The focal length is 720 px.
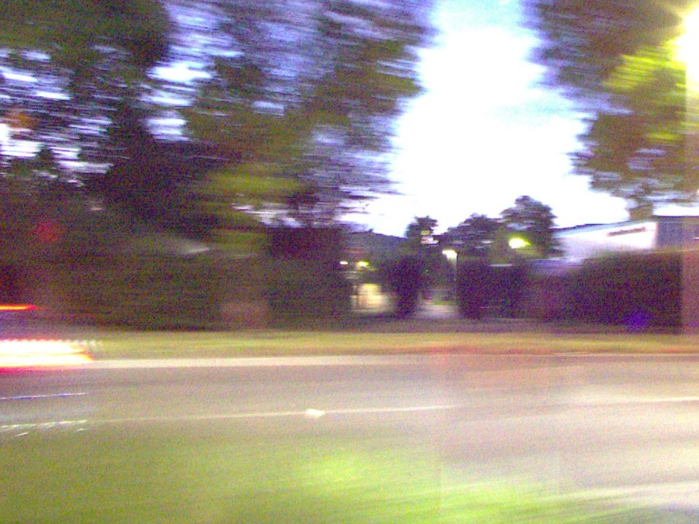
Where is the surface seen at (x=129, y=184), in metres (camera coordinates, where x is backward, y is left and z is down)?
(-19.36, 5.47, -1.88)

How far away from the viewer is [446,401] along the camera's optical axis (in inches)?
318

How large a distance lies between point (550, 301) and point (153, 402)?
561 inches

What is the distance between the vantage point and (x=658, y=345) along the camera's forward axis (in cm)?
1250

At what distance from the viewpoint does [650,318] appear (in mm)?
20857

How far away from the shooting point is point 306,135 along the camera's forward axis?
1233 centimetres

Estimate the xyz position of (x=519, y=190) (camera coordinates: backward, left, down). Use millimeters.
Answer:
(-60628, -14612, -5897)

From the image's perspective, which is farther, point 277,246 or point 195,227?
point 277,246

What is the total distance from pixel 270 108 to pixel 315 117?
2.63ft

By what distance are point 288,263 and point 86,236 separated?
14.8ft

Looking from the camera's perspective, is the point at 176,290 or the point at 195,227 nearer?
the point at 176,290

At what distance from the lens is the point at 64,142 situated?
2498 centimetres

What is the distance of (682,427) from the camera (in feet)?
21.9

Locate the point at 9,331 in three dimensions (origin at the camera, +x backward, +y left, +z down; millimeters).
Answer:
(-4973, 2140, 437)

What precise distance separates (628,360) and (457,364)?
127 inches

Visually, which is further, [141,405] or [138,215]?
[138,215]

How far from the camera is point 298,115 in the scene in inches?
514

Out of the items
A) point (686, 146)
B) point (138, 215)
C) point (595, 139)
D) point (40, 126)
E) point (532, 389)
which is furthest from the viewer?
point (40, 126)

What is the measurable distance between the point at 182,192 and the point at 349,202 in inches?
165

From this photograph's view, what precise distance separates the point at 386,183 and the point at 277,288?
14.2ft

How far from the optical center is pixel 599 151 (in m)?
15.9

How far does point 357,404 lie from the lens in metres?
7.74

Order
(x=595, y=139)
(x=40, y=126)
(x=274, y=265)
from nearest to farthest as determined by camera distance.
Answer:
1. (x=595, y=139)
2. (x=274, y=265)
3. (x=40, y=126)
